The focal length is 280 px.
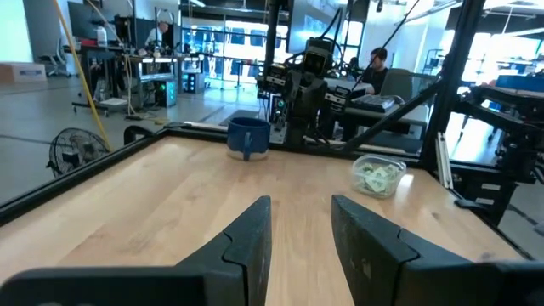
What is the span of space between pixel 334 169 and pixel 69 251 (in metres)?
0.527

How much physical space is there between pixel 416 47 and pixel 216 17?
3127 millimetres

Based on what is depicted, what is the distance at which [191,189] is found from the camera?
0.500 m

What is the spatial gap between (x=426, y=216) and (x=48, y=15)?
21.942 ft

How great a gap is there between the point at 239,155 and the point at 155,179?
203 millimetres

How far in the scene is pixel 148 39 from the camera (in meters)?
4.034

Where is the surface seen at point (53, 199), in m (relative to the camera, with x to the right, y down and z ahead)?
(-0.344, 0.068, 0.424)

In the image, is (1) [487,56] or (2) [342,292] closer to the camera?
(2) [342,292]

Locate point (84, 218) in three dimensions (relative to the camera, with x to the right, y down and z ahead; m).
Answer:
(-0.270, 0.089, 0.388)

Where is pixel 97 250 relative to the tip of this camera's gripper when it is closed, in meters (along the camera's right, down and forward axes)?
(-0.225, 0.096, 0.222)

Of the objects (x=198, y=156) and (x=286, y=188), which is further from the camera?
(x=198, y=156)

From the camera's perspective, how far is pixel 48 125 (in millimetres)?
3334

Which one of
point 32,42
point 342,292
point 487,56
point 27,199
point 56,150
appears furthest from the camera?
point 32,42

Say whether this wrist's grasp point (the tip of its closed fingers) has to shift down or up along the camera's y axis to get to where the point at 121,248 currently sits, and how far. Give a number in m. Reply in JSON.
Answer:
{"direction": "down", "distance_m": 0.096}

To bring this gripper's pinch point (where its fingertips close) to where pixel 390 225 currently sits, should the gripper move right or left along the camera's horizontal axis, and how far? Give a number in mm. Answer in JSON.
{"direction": "right", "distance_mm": 22}

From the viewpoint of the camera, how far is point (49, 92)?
4.864 metres

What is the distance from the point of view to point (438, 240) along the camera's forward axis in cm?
42.6

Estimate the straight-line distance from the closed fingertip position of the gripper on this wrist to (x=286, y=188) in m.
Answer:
0.439

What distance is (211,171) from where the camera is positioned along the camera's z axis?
585 millimetres

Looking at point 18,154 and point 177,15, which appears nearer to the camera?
point 18,154

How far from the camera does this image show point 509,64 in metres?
3.498

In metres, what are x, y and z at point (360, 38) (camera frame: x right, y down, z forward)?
(1.226, -1.657, 3.878)

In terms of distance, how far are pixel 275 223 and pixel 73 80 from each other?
6.468 m

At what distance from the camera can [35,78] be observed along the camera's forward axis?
4989mm

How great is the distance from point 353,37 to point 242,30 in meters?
1.760

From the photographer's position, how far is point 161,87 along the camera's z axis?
13.867ft

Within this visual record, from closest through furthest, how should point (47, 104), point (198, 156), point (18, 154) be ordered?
1. point (198, 156)
2. point (18, 154)
3. point (47, 104)
